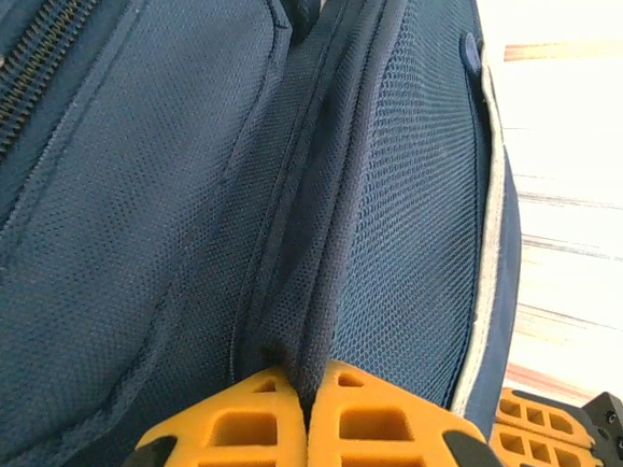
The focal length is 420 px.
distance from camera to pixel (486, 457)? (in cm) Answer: The depth at pixel (486, 457) is 5.7 centimetres.
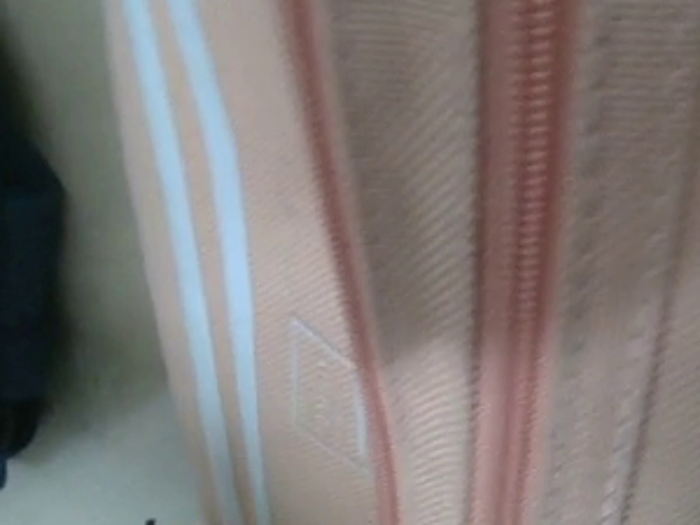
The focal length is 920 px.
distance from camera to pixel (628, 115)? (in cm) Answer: The depth at pixel (628, 115) is 7.6 centimetres.
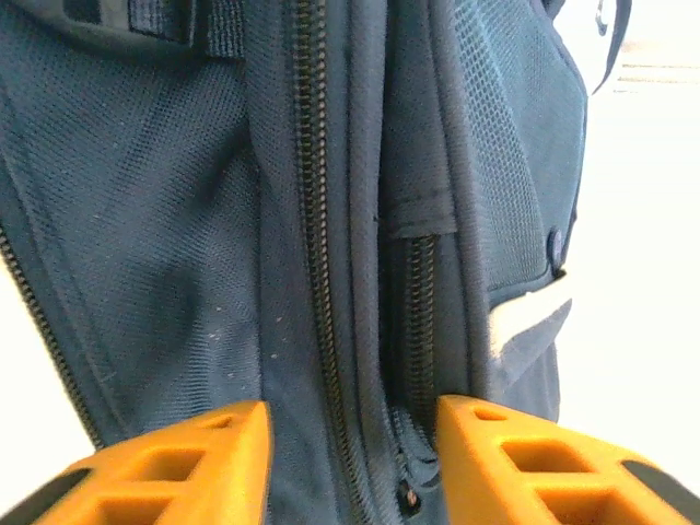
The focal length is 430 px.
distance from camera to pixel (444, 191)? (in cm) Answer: The depth at pixel (444, 191) is 7.8 centimetres.
